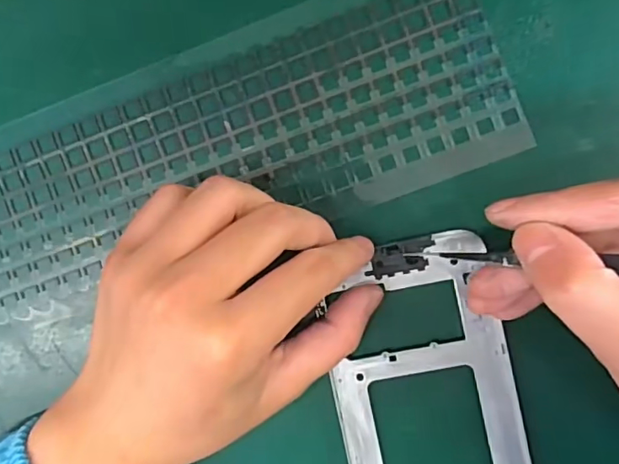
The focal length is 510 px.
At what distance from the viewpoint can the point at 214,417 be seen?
17.6 cm

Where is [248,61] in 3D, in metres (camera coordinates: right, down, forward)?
(-0.028, -0.076, 0.225)

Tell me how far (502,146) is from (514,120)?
1.2 cm

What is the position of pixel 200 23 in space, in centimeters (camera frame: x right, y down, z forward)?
(-4.9, -9.4, 22.2)

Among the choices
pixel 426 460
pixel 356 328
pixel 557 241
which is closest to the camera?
pixel 557 241

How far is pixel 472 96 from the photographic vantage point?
0.23 meters

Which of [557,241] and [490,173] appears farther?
[490,173]

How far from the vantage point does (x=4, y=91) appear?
21.8cm

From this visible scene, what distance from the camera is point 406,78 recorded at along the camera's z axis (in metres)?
0.23

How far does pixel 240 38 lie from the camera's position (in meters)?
0.22

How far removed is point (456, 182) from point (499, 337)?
0.07 metres

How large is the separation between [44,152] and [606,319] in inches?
9.02

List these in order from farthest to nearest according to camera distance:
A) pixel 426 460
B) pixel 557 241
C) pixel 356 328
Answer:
pixel 426 460 > pixel 356 328 > pixel 557 241

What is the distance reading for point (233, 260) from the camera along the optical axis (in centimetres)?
17.3

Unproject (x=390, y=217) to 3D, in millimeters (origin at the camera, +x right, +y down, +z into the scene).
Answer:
(34, -7, 231)

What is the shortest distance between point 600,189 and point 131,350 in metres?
0.17

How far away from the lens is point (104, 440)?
7.36 inches

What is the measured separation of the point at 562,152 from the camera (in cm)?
23.1

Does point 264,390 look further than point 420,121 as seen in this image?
No

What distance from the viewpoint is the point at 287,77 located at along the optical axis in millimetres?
227

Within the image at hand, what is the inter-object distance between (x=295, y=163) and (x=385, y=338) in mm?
87

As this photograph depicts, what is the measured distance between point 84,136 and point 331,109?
0.11 m

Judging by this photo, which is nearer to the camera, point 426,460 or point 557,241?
point 557,241
